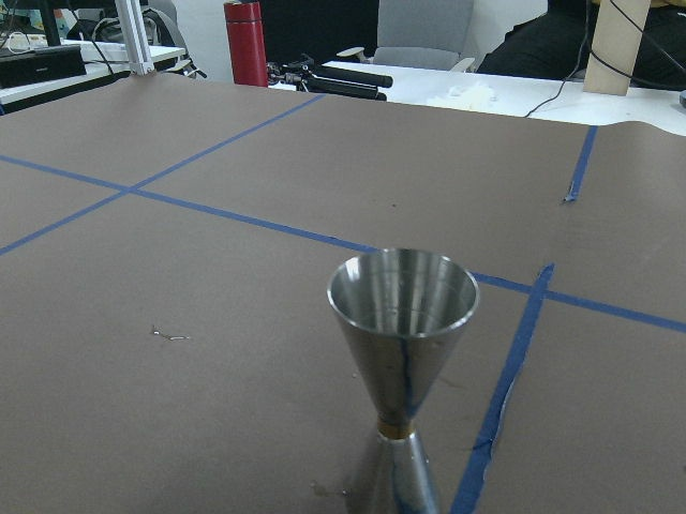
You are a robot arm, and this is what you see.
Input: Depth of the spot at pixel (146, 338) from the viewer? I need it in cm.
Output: 31.7
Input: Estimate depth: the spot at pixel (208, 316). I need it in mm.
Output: 335
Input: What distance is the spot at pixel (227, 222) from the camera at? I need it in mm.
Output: 447
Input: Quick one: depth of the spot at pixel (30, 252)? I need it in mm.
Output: 412
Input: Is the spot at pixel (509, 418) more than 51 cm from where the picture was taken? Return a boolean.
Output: false
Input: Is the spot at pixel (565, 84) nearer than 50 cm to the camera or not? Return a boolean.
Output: false
